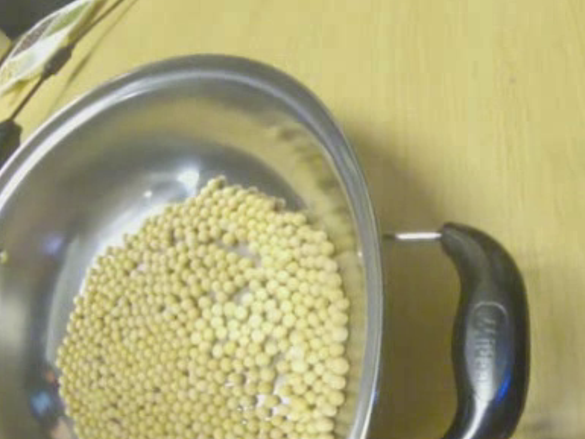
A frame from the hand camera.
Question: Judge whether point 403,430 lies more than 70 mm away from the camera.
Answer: yes

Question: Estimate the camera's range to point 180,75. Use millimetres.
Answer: 236 mm

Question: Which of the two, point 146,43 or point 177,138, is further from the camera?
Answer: point 146,43

